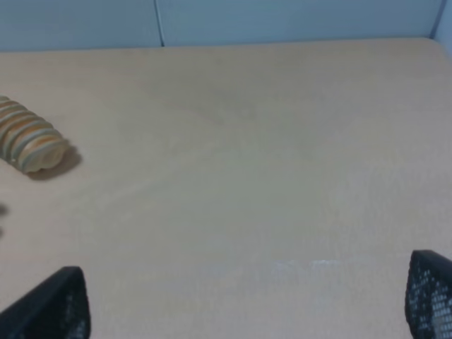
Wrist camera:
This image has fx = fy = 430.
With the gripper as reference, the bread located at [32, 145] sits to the left.
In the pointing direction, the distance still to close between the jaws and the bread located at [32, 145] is 34.2 cm.
